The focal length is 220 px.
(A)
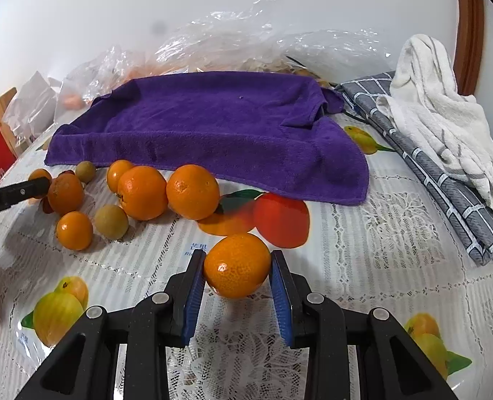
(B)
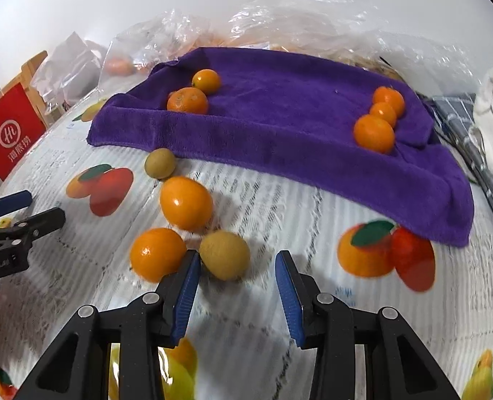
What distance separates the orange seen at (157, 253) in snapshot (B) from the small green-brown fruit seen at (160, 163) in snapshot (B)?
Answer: ~7.9 cm
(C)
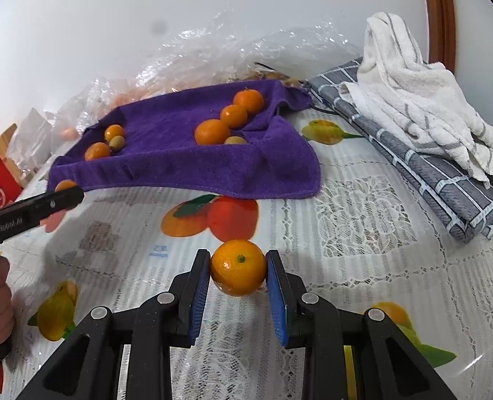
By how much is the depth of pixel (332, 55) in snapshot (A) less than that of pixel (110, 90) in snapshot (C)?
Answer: 10.4 cm
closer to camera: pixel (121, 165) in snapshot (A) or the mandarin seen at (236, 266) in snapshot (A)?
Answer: the mandarin seen at (236, 266) in snapshot (A)
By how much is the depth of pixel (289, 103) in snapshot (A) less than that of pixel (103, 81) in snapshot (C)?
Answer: 9.6 cm
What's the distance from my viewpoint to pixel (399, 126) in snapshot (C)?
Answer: ~17.8 cm
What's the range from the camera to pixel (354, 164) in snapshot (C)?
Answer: ~19.9 cm
